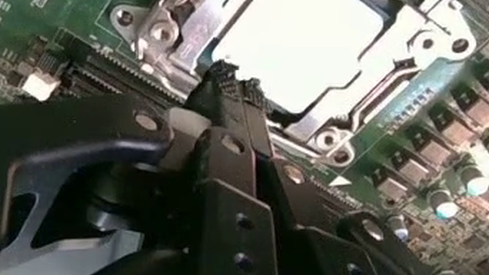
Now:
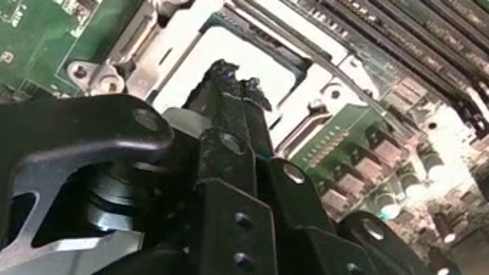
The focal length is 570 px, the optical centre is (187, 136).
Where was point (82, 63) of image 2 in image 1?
[128, 8]
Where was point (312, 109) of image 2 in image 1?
[397, 63]
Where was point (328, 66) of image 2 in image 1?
[419, 10]
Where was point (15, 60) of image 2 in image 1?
[48, 5]
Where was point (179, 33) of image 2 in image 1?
out of view
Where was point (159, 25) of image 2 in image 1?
out of view
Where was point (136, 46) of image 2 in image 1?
out of view
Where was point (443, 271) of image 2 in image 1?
out of view
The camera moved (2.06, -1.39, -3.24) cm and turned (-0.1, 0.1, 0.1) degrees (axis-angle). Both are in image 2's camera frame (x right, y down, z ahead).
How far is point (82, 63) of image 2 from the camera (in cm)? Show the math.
Same point in image 1: (128, 8)
Lens distortion: small
Without the rotation = (128, 8) rotated by (0.1, -0.1, -0.1) degrees = (127, 7)
Shift in y = 7 - 63 = -56 px
Pixels from centre = 7 - 136 = -129 px
Depth = (focal length * move down - pixels from centre * move ahead) / shift = (570 * (-1.39) - (-129) * (-3.24)) / (-56) = (-792.3 - 417.96) / (-56) = -1210.26 / (-56) = 21.6 cm
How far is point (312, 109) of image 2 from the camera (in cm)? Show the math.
Same point in image 1: (397, 63)
Lens distortion: small
Without the rotation = (397, 63) rotated by (0.1, -0.1, -0.1) degrees = (396, 62)
Shift in x = 396 - 312 = 84 px
Pixels from centre = 396 - 187 = 209 px
Depth = (focal length * move right - pixels from centre * move ahead) / shift = (570 * 2.06 - 209 * (-3.24)) / 84 = (1174.2 - (-677.16)) / 84 = 1851.36 / 84 = 22.0 cm
